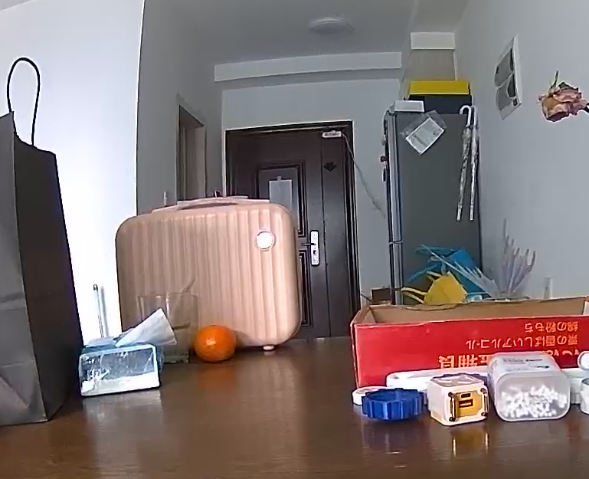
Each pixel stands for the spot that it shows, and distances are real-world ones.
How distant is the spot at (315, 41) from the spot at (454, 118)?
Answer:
about 1.63 m
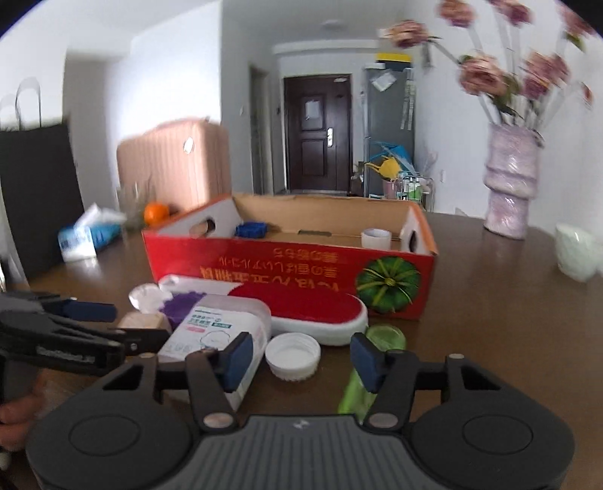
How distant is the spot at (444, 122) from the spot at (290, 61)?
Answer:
about 3.58 m
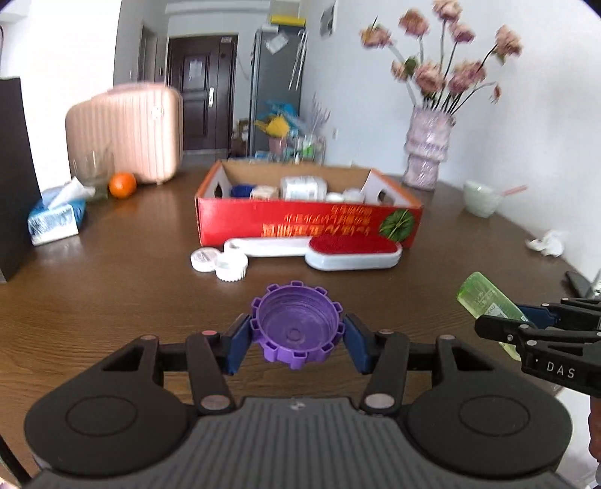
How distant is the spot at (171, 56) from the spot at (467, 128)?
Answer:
about 4.66 m
